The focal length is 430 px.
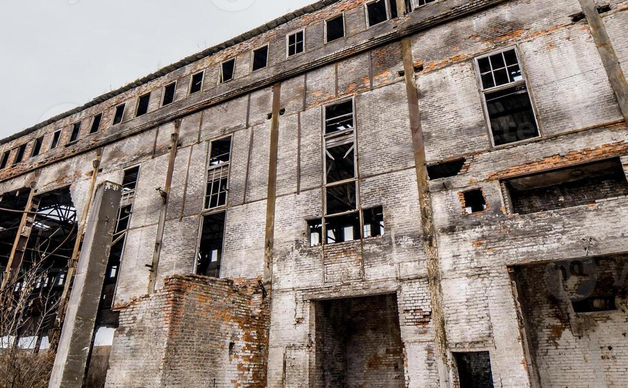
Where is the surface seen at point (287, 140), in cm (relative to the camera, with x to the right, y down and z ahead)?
(-78, -162, 1278)

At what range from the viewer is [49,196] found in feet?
60.3

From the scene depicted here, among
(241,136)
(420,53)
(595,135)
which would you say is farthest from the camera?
(241,136)

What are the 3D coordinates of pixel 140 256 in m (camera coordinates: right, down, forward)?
(-5.51, 1.91, 13.96)

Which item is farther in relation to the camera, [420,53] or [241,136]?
[241,136]

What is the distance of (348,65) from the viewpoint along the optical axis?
41.9 feet

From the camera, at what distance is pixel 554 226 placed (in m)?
8.64

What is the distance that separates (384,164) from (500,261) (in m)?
3.57

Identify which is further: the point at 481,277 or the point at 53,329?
the point at 53,329

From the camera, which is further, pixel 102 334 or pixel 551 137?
pixel 102 334

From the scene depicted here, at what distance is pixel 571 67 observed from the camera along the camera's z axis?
30.9 feet

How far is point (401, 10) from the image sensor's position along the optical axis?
41.1ft

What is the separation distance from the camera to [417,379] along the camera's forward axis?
9.14 metres

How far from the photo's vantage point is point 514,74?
34.5 ft

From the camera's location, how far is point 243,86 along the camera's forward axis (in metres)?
14.7

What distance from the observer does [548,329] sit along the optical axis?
966cm

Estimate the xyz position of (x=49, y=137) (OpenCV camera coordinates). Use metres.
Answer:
(-12.10, -2.64, 19.60)

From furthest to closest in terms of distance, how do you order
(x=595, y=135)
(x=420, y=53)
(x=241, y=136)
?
(x=241, y=136) > (x=420, y=53) > (x=595, y=135)

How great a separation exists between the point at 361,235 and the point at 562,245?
13.8 ft

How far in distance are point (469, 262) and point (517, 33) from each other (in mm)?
5824

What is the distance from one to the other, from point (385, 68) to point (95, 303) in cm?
919

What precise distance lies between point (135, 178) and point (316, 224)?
26.3 feet

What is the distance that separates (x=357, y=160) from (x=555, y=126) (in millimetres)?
4645
